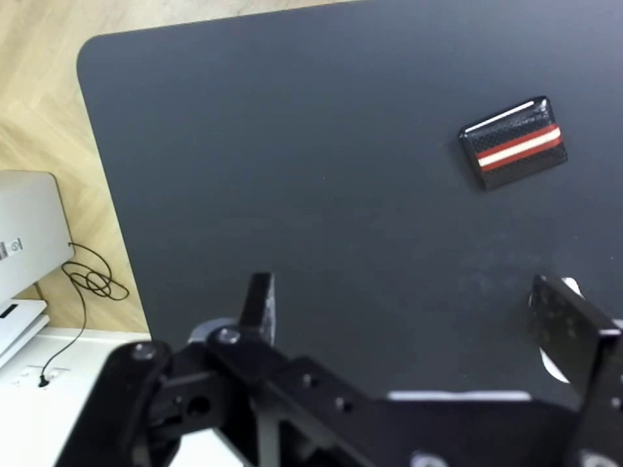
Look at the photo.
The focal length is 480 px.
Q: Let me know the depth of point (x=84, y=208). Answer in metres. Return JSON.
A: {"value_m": 1.73}
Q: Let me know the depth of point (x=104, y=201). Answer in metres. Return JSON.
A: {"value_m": 1.69}
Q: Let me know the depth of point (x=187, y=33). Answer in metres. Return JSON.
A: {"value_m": 0.64}
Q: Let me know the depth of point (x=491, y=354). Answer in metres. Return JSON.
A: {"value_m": 0.74}
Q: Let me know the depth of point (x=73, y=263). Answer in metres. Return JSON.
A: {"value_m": 1.83}
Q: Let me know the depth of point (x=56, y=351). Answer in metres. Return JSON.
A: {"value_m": 1.84}
